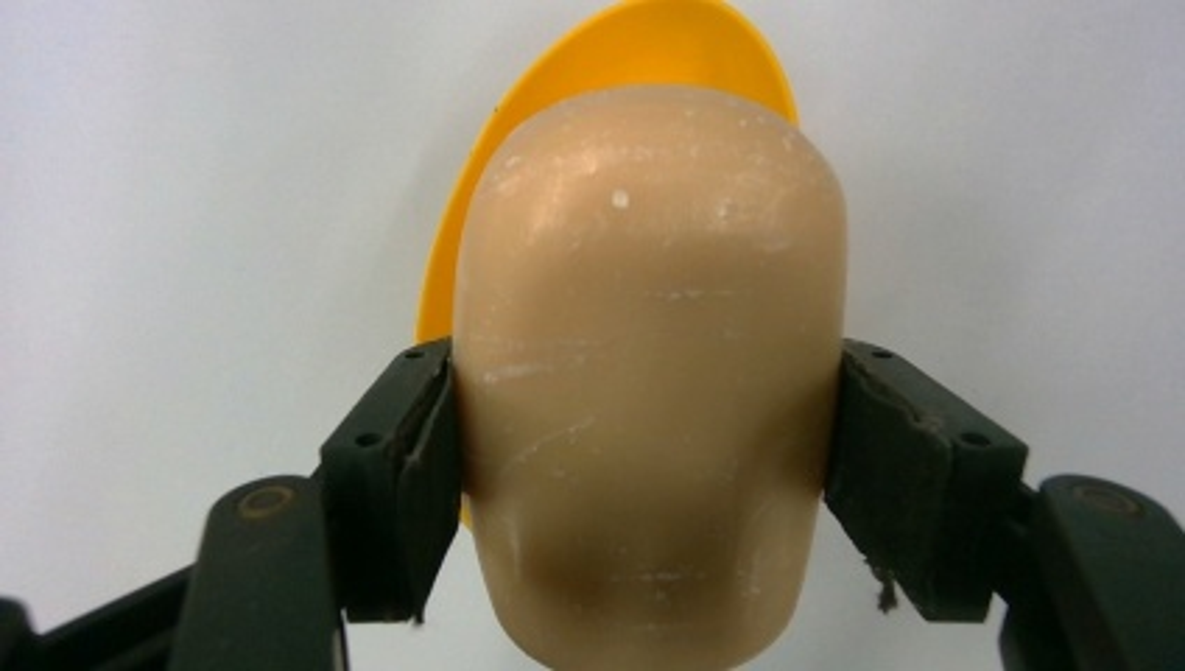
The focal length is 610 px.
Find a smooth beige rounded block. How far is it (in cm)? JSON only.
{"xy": [646, 317], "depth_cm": 7.6}
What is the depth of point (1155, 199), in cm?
16.7
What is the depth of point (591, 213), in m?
0.07
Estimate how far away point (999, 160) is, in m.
0.17
